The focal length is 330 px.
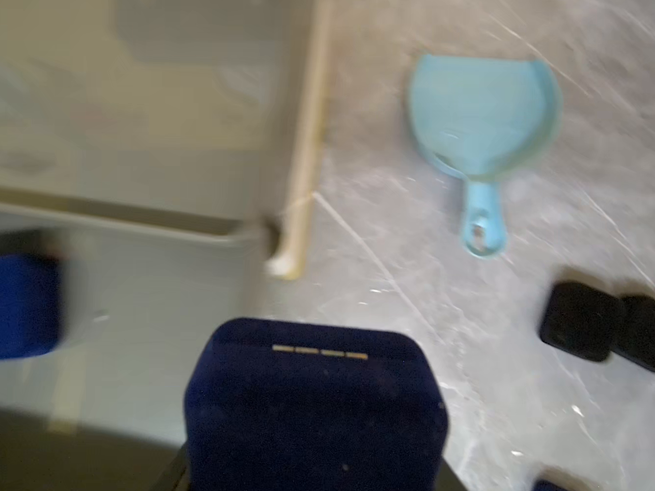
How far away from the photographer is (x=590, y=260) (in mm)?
344

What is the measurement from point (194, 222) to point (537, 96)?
1.231 feet

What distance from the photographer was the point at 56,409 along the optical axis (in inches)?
6.92

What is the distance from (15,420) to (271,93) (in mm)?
223

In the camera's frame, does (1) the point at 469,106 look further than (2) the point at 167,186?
Yes

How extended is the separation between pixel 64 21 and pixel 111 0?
0.076 feet

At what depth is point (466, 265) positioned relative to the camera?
340mm

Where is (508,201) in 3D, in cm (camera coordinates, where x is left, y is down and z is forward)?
(-17.8, -4.0, 34.9)

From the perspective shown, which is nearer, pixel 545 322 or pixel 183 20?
pixel 183 20

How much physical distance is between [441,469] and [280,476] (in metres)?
0.034

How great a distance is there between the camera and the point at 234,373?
6.1cm

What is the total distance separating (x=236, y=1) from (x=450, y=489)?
173mm

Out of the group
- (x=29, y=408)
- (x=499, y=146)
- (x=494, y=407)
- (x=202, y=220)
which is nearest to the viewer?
(x=202, y=220)

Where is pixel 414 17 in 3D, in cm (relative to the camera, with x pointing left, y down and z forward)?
(-9.2, -22.9, 37.7)

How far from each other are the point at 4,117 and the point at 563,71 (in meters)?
0.462

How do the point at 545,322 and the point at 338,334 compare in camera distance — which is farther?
the point at 545,322

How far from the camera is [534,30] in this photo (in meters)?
0.376

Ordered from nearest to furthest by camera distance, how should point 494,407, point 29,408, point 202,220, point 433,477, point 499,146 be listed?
point 433,477 < point 202,220 < point 29,408 < point 494,407 < point 499,146

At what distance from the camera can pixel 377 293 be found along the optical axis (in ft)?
1.098

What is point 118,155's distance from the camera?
0.437 ft

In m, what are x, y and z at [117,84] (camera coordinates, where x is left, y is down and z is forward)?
(0.092, -0.065, 0.138)

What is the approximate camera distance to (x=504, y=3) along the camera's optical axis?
1.250ft

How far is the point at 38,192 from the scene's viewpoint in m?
0.130
